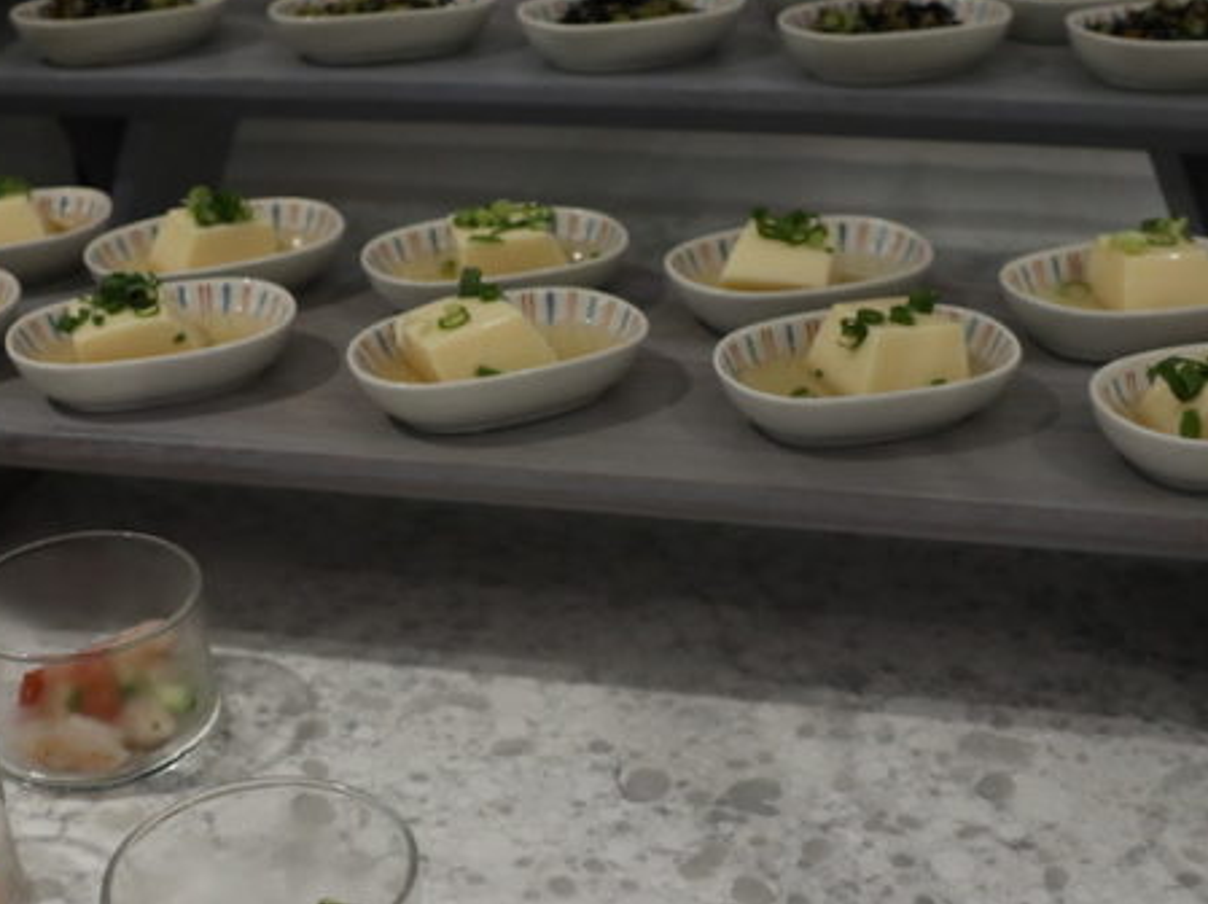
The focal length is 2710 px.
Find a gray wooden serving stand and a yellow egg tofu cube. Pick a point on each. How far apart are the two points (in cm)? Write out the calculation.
Gray wooden serving stand: pixel (727, 466), depth ≈ 80.8 cm
Yellow egg tofu cube: pixel (886, 351), depth ≈ 80.6 cm
Gap across the image ≈ 5.8 cm
Depth gap = 80.8 − 80.6 = 0.2 cm
Distance = √(gap across the image² + depth gap²) = √(5.8² + 0.2²) = 5.8 cm
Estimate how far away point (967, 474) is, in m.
0.795
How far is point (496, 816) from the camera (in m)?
0.787
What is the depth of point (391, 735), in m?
0.824
